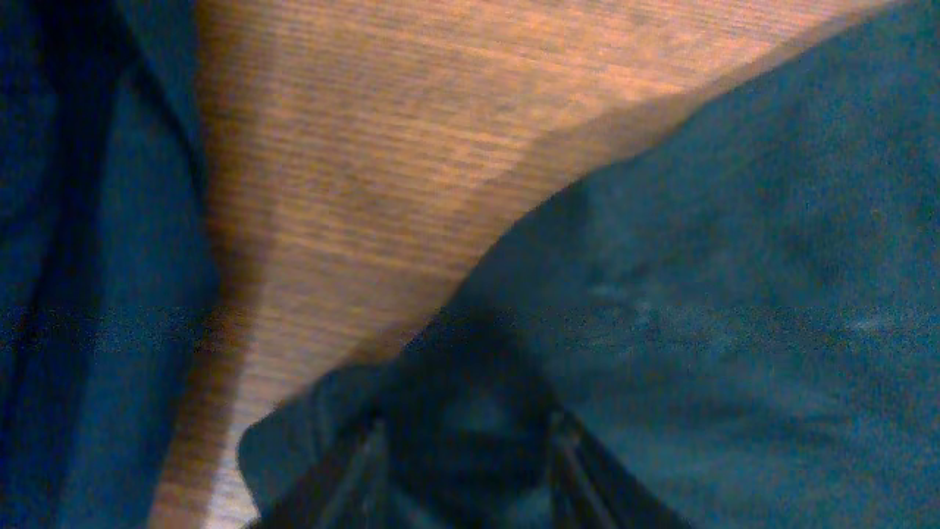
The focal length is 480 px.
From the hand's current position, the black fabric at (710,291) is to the right.
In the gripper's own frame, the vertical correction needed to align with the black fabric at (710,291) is 0.024 m up.
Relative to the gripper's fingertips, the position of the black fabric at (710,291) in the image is higher.
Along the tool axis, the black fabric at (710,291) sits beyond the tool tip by 0.015 m.
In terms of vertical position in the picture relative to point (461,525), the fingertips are further up.
